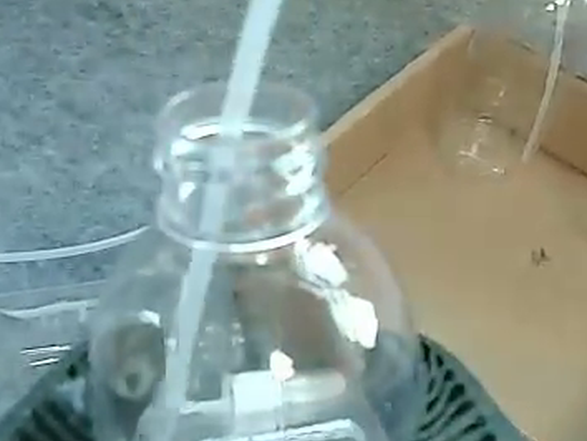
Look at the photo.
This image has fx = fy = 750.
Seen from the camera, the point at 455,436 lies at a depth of 99 mm.
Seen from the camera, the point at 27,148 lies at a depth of 307 mm.
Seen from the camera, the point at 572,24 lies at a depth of 263 mm.
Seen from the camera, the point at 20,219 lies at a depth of 284 mm.
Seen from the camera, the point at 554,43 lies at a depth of 271 mm.
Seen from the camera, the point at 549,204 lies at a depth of 315 mm.
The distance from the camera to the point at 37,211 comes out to 287 mm.
